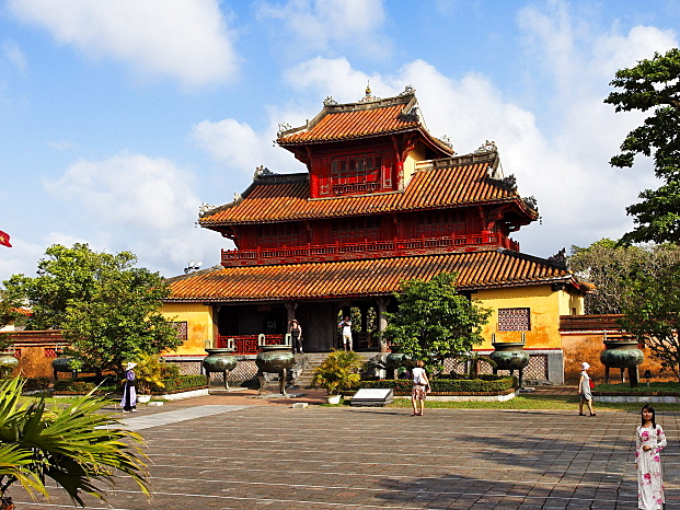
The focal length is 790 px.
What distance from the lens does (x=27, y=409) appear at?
16.1 ft

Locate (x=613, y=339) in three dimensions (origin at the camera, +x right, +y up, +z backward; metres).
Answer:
(8.88, -2.77, -26.50)

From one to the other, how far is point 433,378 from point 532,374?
21.8ft

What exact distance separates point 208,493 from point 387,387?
47.3 feet

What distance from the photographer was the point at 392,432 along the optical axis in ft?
54.6

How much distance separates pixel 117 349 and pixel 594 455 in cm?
1726

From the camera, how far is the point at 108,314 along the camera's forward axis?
26.4m

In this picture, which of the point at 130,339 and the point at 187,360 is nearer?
the point at 130,339

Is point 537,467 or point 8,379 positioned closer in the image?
point 8,379

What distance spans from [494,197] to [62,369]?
729 inches

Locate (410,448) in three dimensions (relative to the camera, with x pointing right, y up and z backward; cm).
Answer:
(124, -346, -1432)

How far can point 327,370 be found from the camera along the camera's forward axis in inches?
979

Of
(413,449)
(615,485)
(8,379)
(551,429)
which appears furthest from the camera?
(551,429)

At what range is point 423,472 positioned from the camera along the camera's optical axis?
1179 cm

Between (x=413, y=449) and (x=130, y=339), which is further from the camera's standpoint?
(x=130, y=339)

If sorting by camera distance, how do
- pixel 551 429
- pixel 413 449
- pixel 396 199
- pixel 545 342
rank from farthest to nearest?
1. pixel 396 199
2. pixel 545 342
3. pixel 551 429
4. pixel 413 449

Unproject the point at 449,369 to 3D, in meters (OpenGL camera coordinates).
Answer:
(4.15, -4.37, -30.62)

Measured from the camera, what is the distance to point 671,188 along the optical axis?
31.0 metres

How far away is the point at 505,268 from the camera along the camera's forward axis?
103 ft

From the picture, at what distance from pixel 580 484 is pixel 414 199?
970 inches

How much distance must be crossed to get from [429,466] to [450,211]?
75.6 ft

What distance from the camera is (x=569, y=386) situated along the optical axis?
2849 centimetres

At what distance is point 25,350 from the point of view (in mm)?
36478
